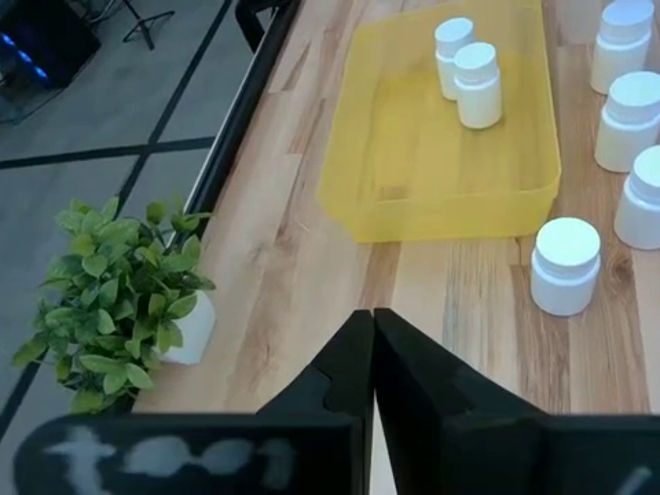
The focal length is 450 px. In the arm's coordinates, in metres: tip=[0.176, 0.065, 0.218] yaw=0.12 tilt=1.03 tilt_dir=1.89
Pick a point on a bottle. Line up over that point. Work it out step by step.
Bottle: pixel (657, 198)
Going straight down, the gripper lands at: (468, 485)
Gap right in the image ≈ 0.149 m
Gap up in the image ≈ 0.143 m
Image right, in the arm's axes = (cos(yaw), sin(yaw)) = (cos(0.12), sin(0.12)) = (0.993, 0.120)
Image up, in the arm's axes = (-sin(yaw), cos(yaw)) = (-0.120, 0.993)
Move = gap right × image right + gap up × image up = 0.149 × (0.993, 0.120) + 0.143 × (-0.120, 0.993) = (0.131, 0.160) m
Goal = tip + move = (0.176, 0.065) + (0.131, 0.160) = (0.307, 0.225) m
Length of the move = √(0.131² + 0.160²) = 0.207 m
Lined up to begin with (within 0.02 m)? 0.207 ≥ 0.02, so no
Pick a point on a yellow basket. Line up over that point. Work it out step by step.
Yellow basket: pixel (429, 179)
Going straight down, the gripper lands at: (468, 485)
Gap right in the image ≈ 0.010 m (measured in the arm's xy plane; from this camera angle, the point appears left of the landing spot)
Gap up in the image ≈ 0.260 m
Image right, in the arm's axes = (cos(yaw), sin(yaw)) = (cos(0.12), sin(0.12)) = (0.993, 0.120)
Image up, in the arm's axes = (-sin(yaw), cos(yaw)) = (-0.120, 0.993)
Move = gap right × image right + gap up × image up = 0.010 × (0.993, 0.120) + 0.260 × (-0.120, 0.993) = (-0.021, 0.259) m
Goal = tip + move = (0.176, 0.065) + (-0.021, 0.259) = (0.155, 0.324) m
Length of the move = √((-0.021)² + 0.259²) = 0.260 m
Lined up to begin with (within 0.02 m)? 0.260 ≥ 0.02, so no
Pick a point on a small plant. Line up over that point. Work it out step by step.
Small plant: pixel (127, 281)
Going straight down, the gripper lands at: (468, 485)
Gap right in the image ≈ -0.206 m
Gap up in the image ≈ 0.124 m
Image right, in the arm's axes = (cos(yaw), sin(yaw)) = (cos(0.12), sin(0.12)) = (0.993, 0.120)
Image up, in the arm's axes = (-sin(yaw), cos(yaw)) = (-0.120, 0.993)
Move = gap right × image right + gap up × image up = -0.206 × (0.993, 0.120) + 0.124 × (-0.120, 0.993) = (-0.219, 0.098) m
Goal = tip + move = (0.176, 0.065) + (-0.219, 0.098) = (-0.043, 0.163) m
Length of the move = √((-0.219)² + 0.098²) = 0.240 m
Lined up to begin with (within 0.02 m)? 0.240 ≥ 0.02, so no
